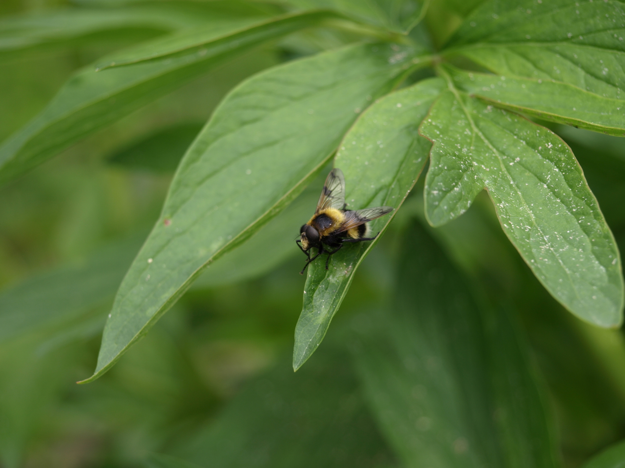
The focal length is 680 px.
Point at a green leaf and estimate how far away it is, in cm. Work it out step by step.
Position in the image: (246, 174)
Edge pixels: (91, 379), (366, 44)
Apparent size = √((366 − 91)² + (379 − 44)²) = 433 px
True size ≈ 7.4 cm
Distance from the camera = focal length × true size ÷ apparent size = 680 × 7.4 ÷ 433 = 11.6 cm
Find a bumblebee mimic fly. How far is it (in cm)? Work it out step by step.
Position in the image: (335, 221)
Edge pixels: (299, 273), (344, 179)
Apparent size = √((344 − 299)² + (273 − 179)²) = 104 px
True size ≈ 2.0 cm
Distance from the camera = focal length × true size ÷ apparent size = 680 × 2.0 ÷ 104 = 13.1 cm
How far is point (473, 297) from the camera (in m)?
0.154
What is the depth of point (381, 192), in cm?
10.7
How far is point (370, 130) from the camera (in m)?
0.109
